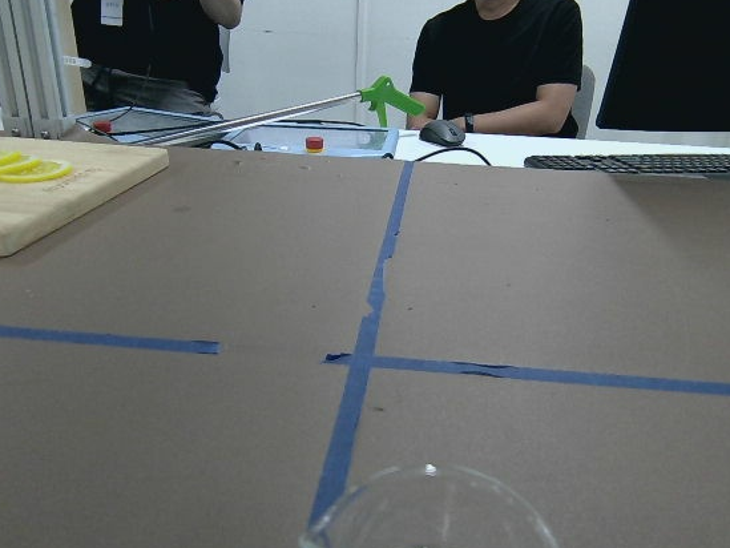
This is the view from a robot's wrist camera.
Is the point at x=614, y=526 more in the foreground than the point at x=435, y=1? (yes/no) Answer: yes
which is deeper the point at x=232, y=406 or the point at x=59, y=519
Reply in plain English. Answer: The point at x=232, y=406 is farther.
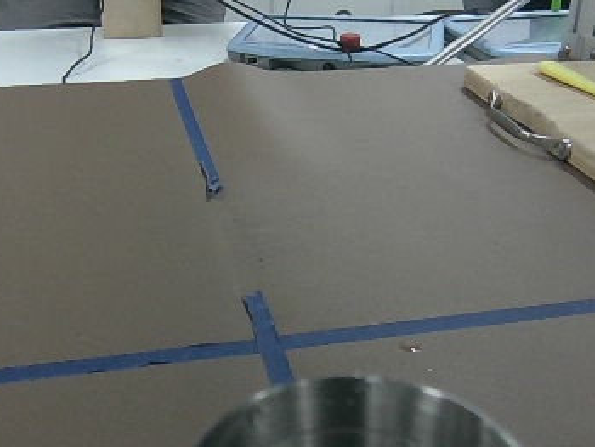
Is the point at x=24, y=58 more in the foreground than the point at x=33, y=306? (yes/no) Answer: no
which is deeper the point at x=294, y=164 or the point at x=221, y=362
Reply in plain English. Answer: The point at x=294, y=164 is farther.
